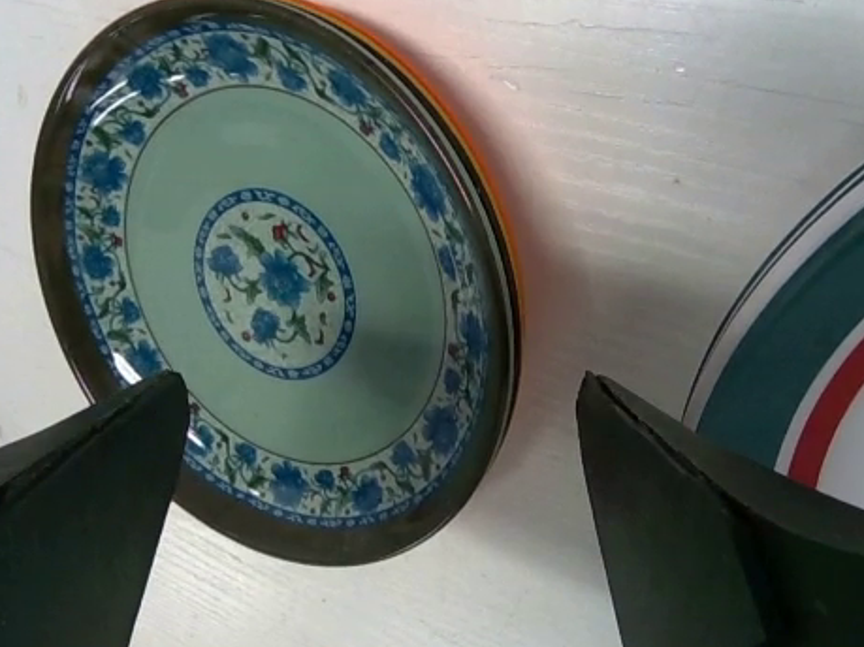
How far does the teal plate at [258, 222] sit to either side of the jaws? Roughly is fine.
Left: 0.03 metres.
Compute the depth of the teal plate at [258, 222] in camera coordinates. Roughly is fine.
0.19 metres.
